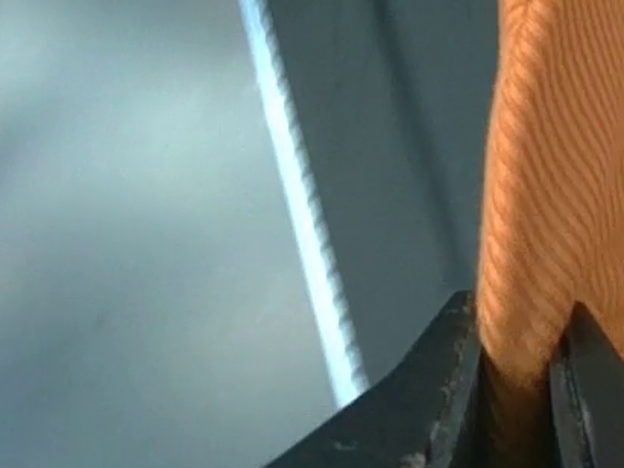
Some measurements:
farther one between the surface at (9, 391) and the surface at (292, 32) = The surface at (9, 391).
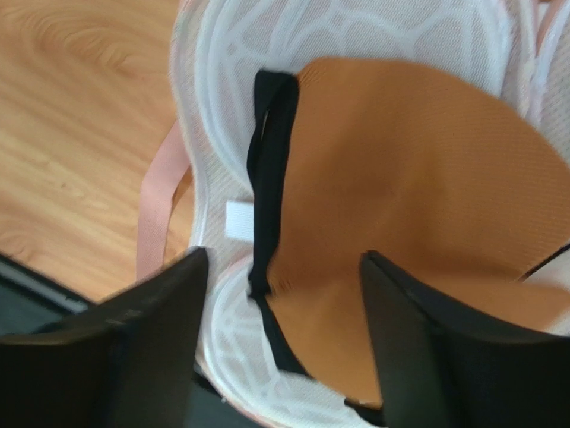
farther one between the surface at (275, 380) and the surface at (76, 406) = The surface at (275, 380).
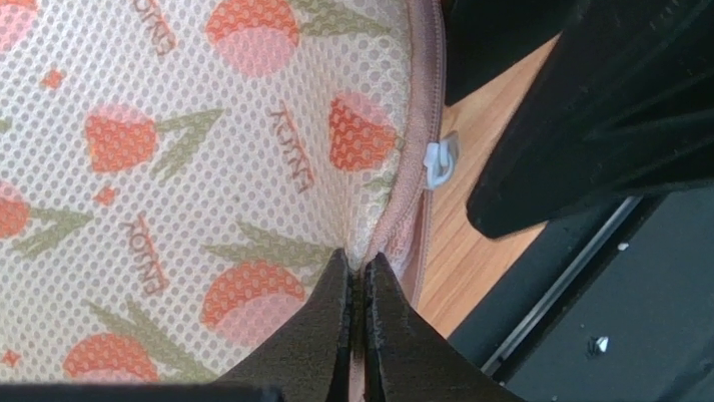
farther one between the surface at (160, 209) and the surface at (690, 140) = The surface at (160, 209).
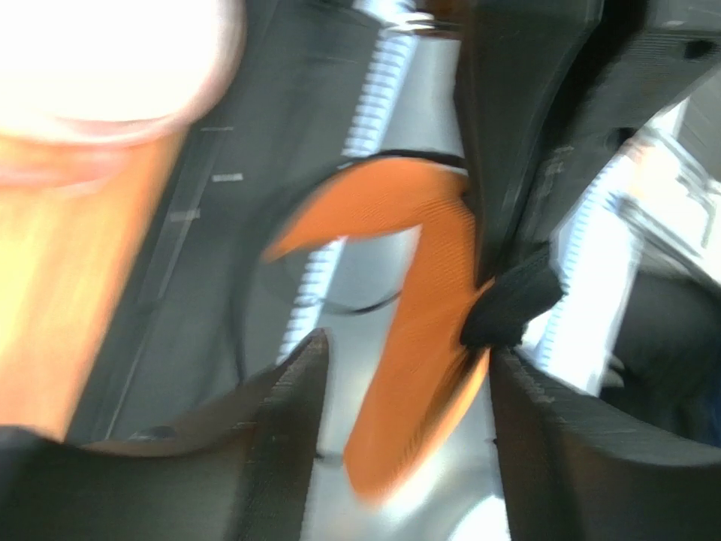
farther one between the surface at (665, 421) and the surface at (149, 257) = The surface at (665, 421).
